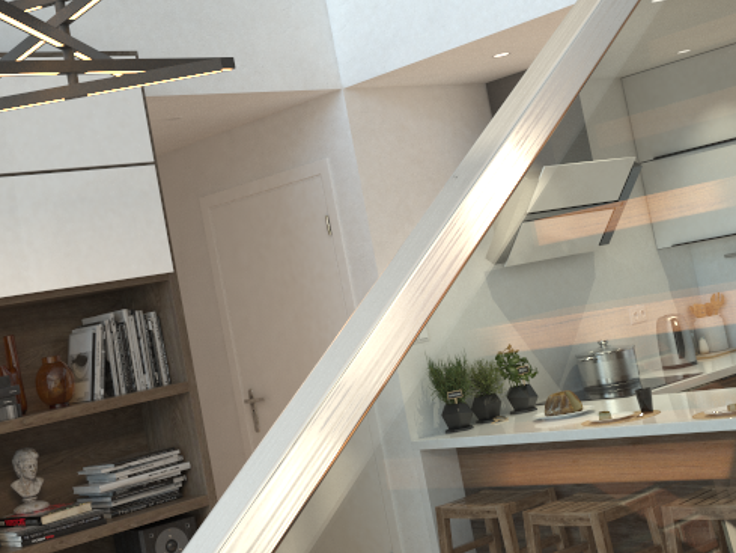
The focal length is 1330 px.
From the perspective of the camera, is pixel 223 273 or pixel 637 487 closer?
pixel 637 487

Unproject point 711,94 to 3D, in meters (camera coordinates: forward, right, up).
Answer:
(0.90, 0.23, 0.12)

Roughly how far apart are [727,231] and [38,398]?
3963 mm

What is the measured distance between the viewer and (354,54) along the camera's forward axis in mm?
5729

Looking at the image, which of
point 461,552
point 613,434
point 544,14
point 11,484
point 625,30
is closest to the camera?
point 461,552

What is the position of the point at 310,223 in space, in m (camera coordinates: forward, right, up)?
(6.06, -0.26, 0.24)

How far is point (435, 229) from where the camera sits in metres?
0.69

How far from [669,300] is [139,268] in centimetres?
383

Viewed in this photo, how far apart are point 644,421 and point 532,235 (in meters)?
0.14

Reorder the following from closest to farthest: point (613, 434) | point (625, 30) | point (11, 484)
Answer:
point (613, 434)
point (625, 30)
point (11, 484)

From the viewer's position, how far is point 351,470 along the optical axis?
0.63 metres

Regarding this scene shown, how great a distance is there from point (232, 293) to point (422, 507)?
5909mm

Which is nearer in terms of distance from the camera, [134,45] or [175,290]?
[175,290]

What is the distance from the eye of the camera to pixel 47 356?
4625 millimetres

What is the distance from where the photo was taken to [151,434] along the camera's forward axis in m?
4.83

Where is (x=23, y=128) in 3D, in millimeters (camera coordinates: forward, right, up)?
(4302, -1127, 482)

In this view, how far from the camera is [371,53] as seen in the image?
18.6 ft

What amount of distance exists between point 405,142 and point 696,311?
17.1 ft

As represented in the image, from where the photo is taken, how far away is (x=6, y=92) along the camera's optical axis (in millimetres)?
4274

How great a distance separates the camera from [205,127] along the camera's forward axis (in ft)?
20.2

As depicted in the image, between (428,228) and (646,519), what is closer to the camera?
(428,228)

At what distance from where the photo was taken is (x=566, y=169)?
78 centimetres

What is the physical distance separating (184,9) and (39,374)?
1.68m
